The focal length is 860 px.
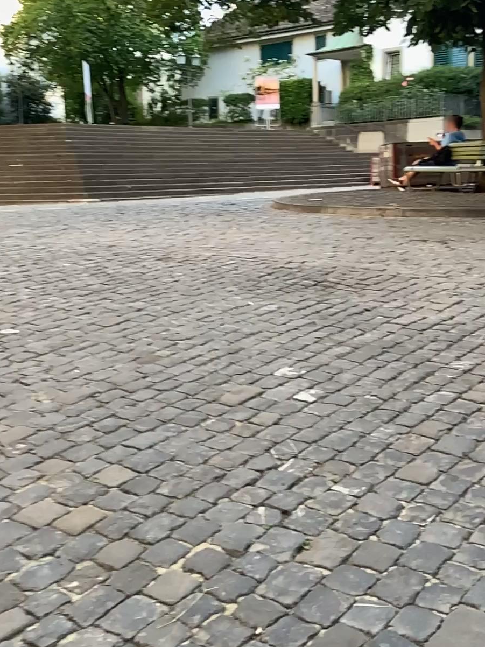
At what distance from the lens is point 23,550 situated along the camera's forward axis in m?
2.65

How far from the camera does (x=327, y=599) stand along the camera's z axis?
7.74 ft

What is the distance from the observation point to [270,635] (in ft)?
7.25

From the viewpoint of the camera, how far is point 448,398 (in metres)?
3.87

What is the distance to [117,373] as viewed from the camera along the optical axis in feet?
14.2

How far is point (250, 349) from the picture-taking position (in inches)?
185

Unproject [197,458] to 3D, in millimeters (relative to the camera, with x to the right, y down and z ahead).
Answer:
(-169, 506, 3289)

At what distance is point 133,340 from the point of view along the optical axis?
490 centimetres

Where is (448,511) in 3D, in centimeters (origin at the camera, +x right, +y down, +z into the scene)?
(66, 60, 283)

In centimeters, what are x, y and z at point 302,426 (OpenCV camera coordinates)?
(25, 42, 359)

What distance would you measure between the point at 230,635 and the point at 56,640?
44cm

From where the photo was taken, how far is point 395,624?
2.24 metres

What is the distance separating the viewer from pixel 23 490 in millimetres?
3050
